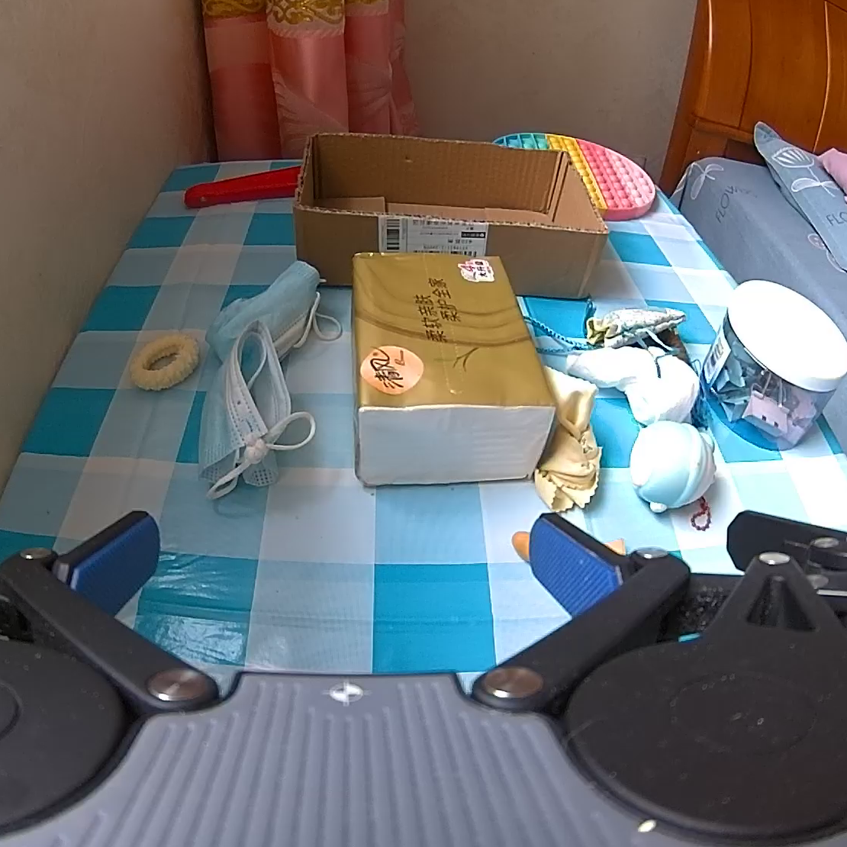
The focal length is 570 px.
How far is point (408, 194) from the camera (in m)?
0.493
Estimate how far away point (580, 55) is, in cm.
103.4
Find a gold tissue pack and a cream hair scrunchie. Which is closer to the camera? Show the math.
Gold tissue pack: pixel (455, 402), depth ≈ 25.6 cm
Cream hair scrunchie: pixel (175, 350), depth ≈ 36.1 cm
Depths: 25.6 < 36.1
Answer: gold tissue pack
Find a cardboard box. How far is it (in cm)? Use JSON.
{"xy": [366, 192], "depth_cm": 49.4}
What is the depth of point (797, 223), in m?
0.786
